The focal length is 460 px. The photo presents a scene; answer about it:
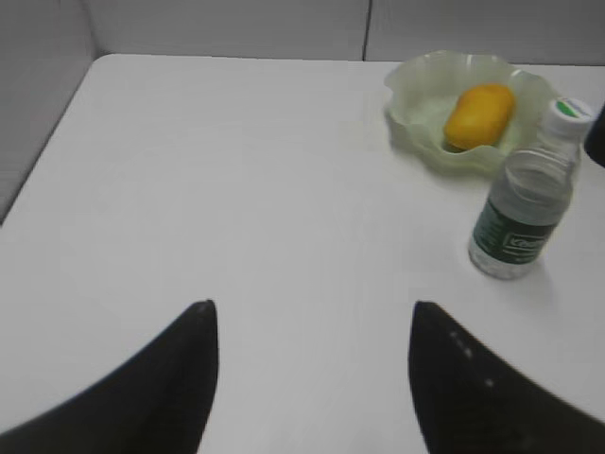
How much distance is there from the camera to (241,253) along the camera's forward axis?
44.7 cm

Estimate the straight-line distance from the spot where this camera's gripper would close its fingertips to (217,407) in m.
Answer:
0.26

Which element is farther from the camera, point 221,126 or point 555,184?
point 221,126

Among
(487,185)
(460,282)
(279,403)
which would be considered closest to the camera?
(279,403)

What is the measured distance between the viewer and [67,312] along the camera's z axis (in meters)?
0.40

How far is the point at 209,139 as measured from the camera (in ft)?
1.85

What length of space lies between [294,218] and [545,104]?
345 mm

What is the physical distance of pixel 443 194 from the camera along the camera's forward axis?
51.3cm

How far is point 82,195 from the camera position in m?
0.49

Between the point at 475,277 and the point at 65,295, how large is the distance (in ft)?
1.21

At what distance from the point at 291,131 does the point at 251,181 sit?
101mm

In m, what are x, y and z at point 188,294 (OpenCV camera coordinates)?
(-0.101, 0.075, 0.413)

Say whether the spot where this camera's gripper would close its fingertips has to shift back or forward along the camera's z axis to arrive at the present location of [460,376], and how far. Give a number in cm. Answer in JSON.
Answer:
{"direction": "back", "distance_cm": 3.5}

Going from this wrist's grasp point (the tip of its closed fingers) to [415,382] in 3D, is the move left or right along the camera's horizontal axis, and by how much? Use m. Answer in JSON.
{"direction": "right", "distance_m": 0.025}

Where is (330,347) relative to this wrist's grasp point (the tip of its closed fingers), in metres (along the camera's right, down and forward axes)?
(0.020, 0.078, 0.263)

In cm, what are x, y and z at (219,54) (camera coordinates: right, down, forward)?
(-12.4, -23.2, 69.9)

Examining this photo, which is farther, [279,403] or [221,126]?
[221,126]

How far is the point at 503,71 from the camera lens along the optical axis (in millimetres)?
613

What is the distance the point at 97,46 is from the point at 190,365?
704mm

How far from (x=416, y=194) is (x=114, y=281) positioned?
0.32 m

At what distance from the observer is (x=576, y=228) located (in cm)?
48.4

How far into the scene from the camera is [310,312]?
404 millimetres

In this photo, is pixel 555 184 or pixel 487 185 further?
pixel 487 185

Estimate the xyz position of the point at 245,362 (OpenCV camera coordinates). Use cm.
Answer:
(-4.5, 12.2, 37.1)

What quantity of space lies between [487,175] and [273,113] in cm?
27.4

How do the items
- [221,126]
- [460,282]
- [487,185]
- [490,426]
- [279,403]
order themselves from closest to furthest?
1. [490,426]
2. [279,403]
3. [460,282]
4. [487,185]
5. [221,126]

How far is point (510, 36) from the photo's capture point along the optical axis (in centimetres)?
69.5
